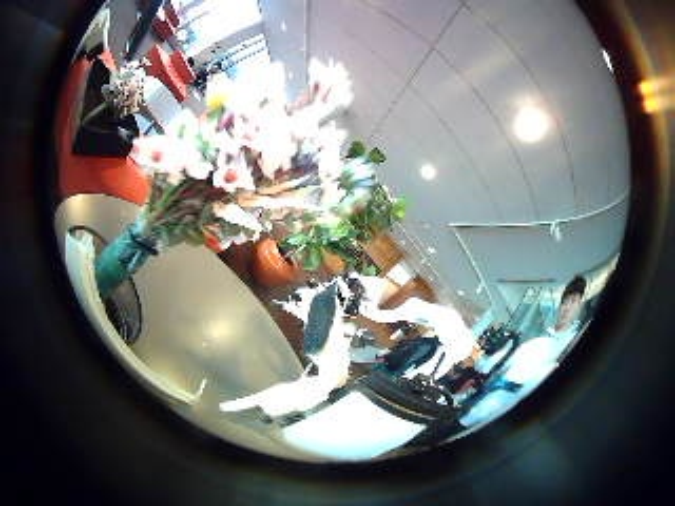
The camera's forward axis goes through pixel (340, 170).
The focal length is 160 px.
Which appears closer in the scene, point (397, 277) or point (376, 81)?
point (376, 81)

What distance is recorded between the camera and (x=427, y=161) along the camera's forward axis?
7.980 feet

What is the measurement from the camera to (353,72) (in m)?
2.788

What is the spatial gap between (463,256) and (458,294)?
7.960 ft

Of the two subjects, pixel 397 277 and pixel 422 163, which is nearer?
pixel 422 163

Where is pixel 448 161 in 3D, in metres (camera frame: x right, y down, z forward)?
(1.550, -0.147, 2.019)

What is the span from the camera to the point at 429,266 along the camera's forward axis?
4.415m

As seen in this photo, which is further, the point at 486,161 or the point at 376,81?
the point at 376,81

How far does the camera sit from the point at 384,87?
2.335 m

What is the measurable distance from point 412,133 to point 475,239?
2.184 m

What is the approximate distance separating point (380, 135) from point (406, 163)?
78.4 centimetres

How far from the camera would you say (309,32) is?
310.3cm

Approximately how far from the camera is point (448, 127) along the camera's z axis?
1744 millimetres

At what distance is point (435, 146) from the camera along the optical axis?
2.111 metres

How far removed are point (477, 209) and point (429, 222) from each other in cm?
153.1

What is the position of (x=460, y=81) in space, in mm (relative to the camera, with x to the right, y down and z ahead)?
(1250, -938, 1250)

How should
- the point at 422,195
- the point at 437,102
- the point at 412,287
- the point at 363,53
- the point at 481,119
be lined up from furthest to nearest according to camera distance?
the point at 412,287, the point at 422,195, the point at 363,53, the point at 437,102, the point at 481,119

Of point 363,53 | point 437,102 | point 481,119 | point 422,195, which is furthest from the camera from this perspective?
point 422,195

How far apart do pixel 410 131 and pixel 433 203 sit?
1.505 meters

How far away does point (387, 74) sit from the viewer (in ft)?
6.976

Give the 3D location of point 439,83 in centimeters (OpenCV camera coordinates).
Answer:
(114.9, -101.9, 150.1)

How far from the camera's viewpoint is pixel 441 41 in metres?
1.131

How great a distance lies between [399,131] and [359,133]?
148.5 cm
